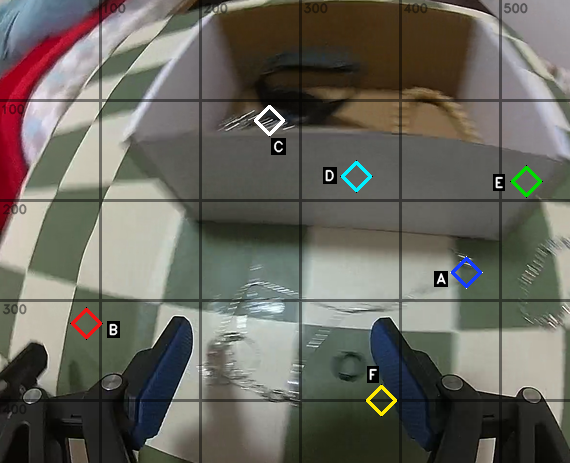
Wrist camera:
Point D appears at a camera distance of 12cm.
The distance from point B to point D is 18cm.
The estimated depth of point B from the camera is 15cm.
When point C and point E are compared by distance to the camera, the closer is point E.
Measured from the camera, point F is 11cm away.
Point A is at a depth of 13cm.
